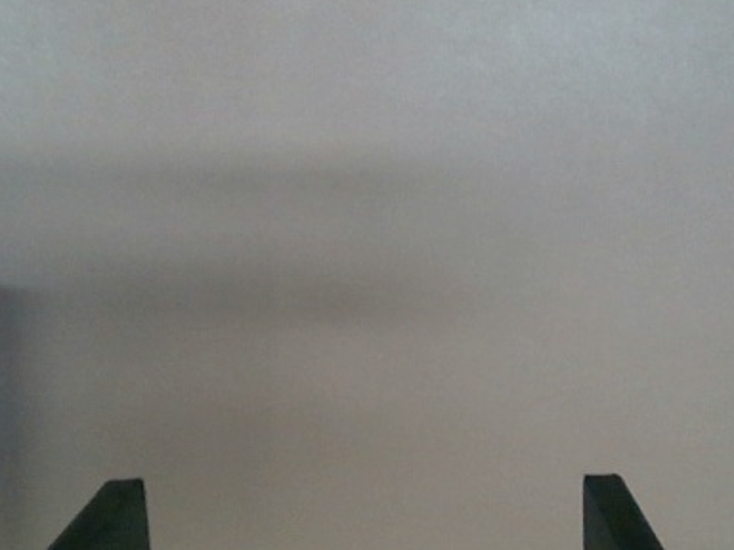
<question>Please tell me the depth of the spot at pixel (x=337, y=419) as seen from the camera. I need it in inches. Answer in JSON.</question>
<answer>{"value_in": 25.0}</answer>
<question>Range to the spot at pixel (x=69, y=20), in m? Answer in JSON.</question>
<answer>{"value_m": 0.574}</answer>
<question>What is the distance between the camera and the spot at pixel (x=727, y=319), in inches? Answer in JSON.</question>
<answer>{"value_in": 22.9}</answer>
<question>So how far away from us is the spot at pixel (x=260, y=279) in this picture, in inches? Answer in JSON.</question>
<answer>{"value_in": 24.1}</answer>
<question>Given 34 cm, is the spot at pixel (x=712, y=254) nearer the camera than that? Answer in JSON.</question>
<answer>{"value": false}</answer>
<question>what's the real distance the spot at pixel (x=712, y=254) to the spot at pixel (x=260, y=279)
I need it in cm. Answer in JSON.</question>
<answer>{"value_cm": 36.3}</answer>
